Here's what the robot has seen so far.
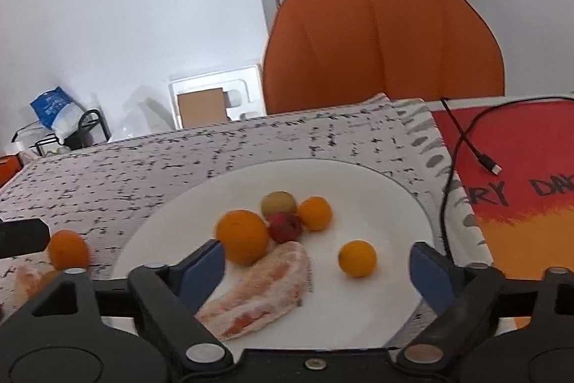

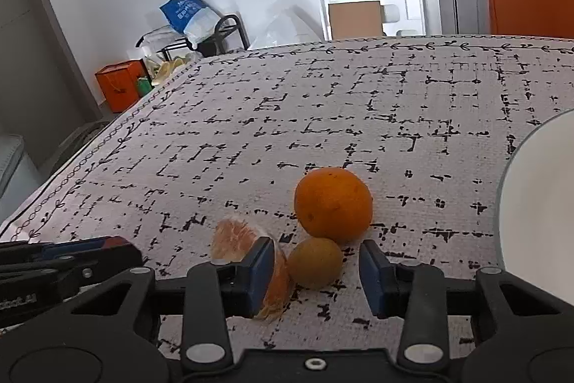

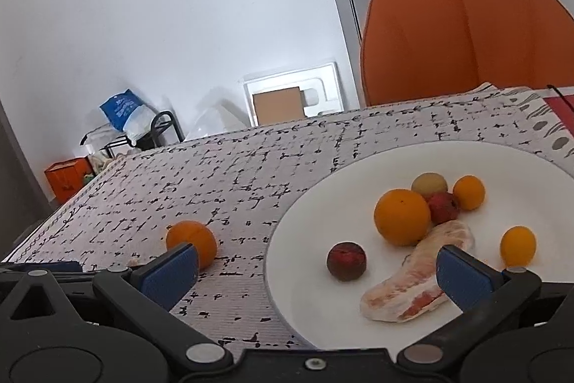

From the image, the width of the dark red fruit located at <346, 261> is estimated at 2.6 cm.
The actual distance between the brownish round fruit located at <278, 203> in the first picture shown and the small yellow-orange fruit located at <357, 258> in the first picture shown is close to 8.4 cm.
